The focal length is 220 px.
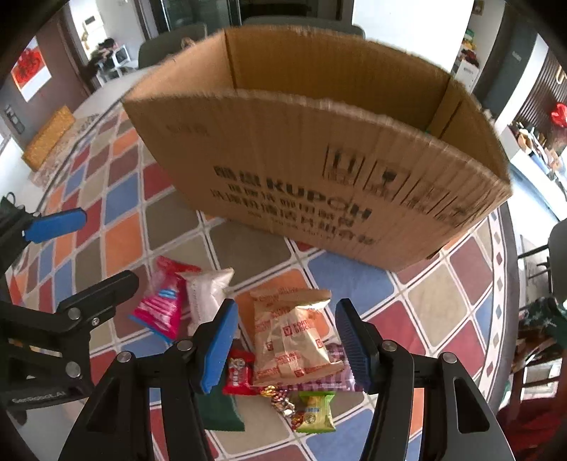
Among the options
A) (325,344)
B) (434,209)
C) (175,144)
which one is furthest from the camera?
(325,344)

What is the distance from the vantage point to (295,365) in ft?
0.437

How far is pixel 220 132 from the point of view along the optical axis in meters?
0.098

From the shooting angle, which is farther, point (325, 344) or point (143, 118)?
point (325, 344)

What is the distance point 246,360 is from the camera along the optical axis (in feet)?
0.521

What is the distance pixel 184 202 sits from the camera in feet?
0.758

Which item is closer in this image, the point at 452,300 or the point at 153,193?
the point at 452,300

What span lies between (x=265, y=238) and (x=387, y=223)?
122 millimetres

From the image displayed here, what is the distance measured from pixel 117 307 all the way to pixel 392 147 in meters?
0.279

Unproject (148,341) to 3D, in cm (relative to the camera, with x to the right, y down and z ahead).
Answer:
(-13.9, 9.8, 17.2)

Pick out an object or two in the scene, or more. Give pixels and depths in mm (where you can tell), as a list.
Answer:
- white packet (207, 291): 158 mm
- woven yellow mat (48, 138)
- tablecloth (106, 212): 232 mm
- pink-red packet (161, 305): 159 mm
- dark green packet (220, 411): 141 mm
- small red candy (239, 376): 148 mm

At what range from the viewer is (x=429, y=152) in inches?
2.59

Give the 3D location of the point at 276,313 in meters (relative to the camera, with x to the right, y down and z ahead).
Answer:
(-0.008, 0.051, 0.157)

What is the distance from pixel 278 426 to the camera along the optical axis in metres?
0.144

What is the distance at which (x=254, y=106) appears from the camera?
0.077 m

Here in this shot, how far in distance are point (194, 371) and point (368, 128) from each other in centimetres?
10.9

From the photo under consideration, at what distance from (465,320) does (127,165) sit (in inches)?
19.99

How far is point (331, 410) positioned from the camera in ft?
0.489
